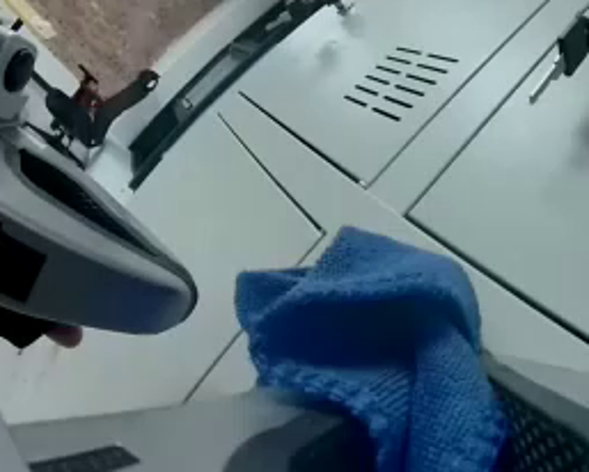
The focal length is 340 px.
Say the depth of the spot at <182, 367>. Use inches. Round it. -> Roughly 8 in from the viewpoint.
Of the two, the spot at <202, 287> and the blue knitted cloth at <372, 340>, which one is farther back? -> The spot at <202, 287> is the farther one.
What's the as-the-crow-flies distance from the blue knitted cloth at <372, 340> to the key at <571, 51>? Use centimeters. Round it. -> roughly 13 cm
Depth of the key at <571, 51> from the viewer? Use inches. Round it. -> The key at <571, 51> sits about 4 in away.
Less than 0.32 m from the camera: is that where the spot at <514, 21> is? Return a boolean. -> True
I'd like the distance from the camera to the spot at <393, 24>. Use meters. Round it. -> Roughly 0.25 m from the viewpoint.
